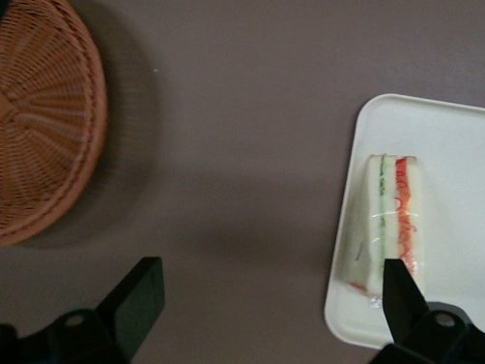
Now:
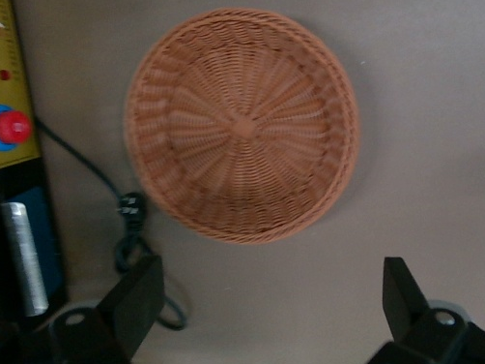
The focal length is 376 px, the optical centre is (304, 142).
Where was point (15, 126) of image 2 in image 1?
out of view
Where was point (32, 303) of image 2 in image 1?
out of view
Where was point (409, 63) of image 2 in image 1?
[205, 84]
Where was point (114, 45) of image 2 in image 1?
out of view
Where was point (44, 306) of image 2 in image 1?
out of view
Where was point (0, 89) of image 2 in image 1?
out of view
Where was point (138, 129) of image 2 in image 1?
out of view
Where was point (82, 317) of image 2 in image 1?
on the gripper
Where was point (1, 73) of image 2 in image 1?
out of view
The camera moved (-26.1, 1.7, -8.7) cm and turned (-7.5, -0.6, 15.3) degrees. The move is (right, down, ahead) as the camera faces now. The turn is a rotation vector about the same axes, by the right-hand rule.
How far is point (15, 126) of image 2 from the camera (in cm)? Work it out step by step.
In image 1: out of view, so can't triangulate
Estimated depth ~ 47.0 cm
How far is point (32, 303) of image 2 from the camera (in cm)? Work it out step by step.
In image 1: out of view, so can't triangulate
Estimated depth ~ 47.1 cm
